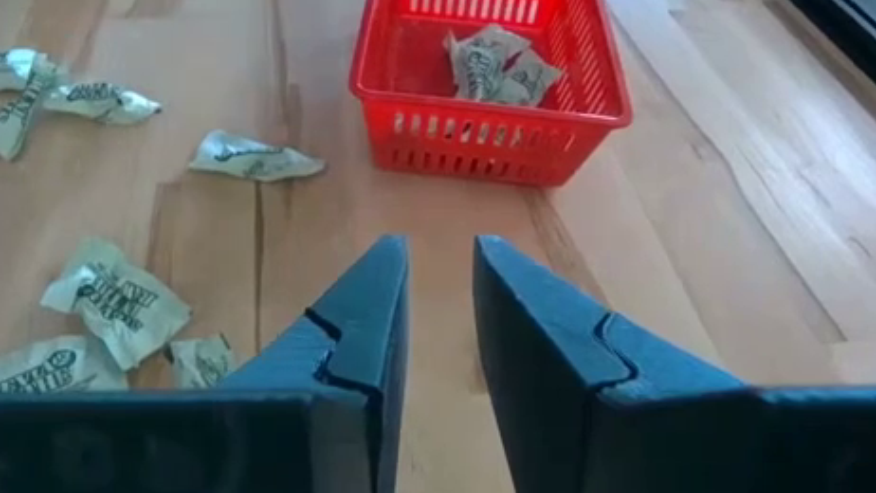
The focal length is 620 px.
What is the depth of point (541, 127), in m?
0.248
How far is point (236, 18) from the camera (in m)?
0.365
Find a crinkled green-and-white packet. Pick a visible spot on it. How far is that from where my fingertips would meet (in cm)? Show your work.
Where the fingertips would meet: pixel (454, 269), depth ≈ 10.9 cm
Crinkled green-and-white packet: pixel (101, 101), depth ≈ 29.6 cm
Forward = object depth − fingertip depth = 29.6 − 10.9 = 18.7 cm
Right of the fingertips ≈ -15.1 cm
Down from the fingertips ≈ -4.9 cm
Distance = √(forward² + right² + down²) = √(18.7² + (-15.1)² + (-4.9)²) = 24.5 cm
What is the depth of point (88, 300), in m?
0.226
